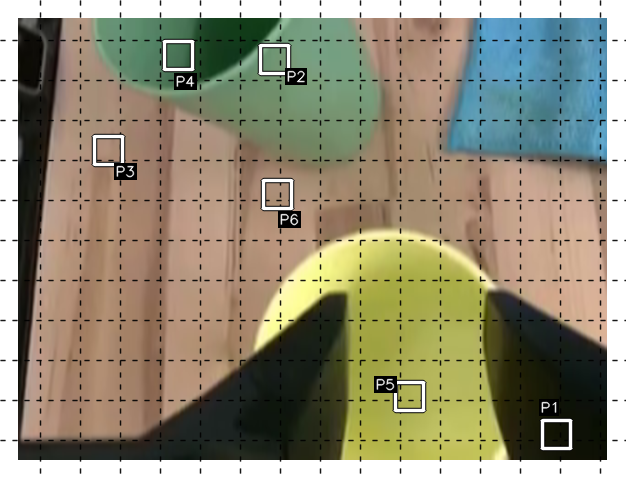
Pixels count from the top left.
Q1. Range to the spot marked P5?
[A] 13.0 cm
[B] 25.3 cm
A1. [B] 25.3 cm

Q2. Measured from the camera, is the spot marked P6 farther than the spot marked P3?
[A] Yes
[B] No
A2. [B] No

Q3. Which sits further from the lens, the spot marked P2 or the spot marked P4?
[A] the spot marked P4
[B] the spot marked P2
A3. [A] the spot marked P4

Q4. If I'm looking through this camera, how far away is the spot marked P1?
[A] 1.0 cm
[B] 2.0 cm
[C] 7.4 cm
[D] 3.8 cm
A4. [C] 7.4 cm

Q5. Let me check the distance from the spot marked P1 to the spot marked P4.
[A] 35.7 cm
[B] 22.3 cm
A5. [B] 22.3 cm

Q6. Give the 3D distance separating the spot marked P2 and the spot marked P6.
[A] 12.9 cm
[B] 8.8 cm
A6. [A] 12.9 cm

